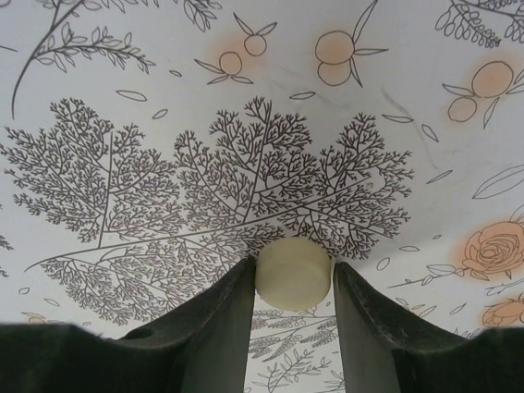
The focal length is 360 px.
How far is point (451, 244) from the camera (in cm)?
14.2
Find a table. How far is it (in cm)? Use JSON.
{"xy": [139, 111], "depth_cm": 11.5}
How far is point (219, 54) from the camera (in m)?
0.10
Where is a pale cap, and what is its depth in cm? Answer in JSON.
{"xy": [293, 276], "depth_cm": 13.8}
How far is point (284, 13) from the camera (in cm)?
9.9
